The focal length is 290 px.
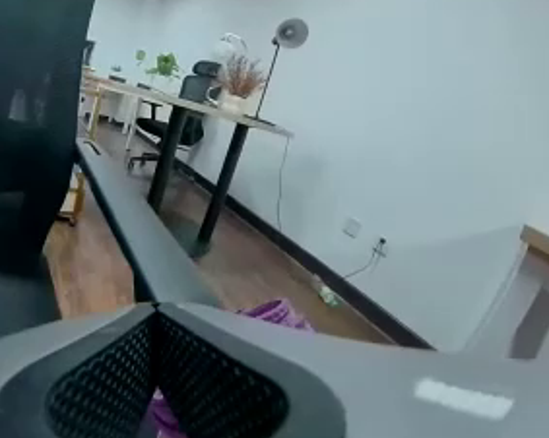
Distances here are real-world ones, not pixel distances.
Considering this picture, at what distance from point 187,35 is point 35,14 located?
3.44m

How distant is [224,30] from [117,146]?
1.79 m

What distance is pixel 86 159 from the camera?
0.942 ft

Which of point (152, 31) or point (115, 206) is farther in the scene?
point (152, 31)

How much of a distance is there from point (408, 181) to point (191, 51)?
2.72 metres

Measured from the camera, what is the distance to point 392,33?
1.56 meters

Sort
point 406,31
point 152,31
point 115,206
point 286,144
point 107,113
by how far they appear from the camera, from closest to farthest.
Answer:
point 115,206, point 406,31, point 286,144, point 152,31, point 107,113

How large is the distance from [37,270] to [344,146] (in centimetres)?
173.4

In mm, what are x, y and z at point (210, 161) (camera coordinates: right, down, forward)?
(-573, -528, 2676)

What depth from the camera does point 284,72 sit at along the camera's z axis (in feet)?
6.87

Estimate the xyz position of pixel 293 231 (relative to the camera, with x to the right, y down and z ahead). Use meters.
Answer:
(0.128, 0.082, 2.047)

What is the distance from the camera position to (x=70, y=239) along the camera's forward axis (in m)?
1.10

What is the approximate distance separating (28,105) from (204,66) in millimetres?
2733

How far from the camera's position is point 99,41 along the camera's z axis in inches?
138.76

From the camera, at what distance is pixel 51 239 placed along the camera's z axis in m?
1.02

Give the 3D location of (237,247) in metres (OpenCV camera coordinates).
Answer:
(-0.218, 0.175, 1.849)

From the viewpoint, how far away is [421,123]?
59.78 inches

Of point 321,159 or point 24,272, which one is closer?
point 24,272

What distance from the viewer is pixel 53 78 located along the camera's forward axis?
0.28 metres

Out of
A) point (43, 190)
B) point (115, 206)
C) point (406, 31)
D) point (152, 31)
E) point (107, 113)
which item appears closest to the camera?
point (115, 206)

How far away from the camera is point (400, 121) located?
62.53 inches

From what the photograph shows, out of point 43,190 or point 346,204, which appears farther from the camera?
point 346,204

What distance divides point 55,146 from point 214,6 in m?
3.23
